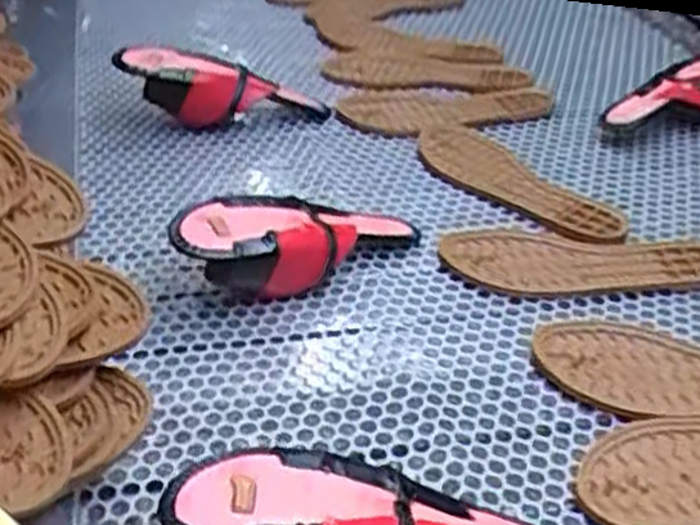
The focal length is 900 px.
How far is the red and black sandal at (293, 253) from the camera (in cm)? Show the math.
Edges: (167, 230), (417, 240)
Actual size ≈ 20.9 cm
Size in pixels = √((417 - 167)² + (240 - 230)²) = 250 px
Depth = focal length · actual size / size in pixels = 900 · 20.9 / 250 = 75.2 cm
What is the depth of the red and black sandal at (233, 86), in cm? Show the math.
Edges: (114, 52), (326, 119)
Actual size ≈ 23.4 cm
Size in pixels = √((326 - 114)² + (119 - 52)²) = 222 px
Depth = focal length · actual size / size in pixels = 900 · 23.4 / 222 = 94.9 cm
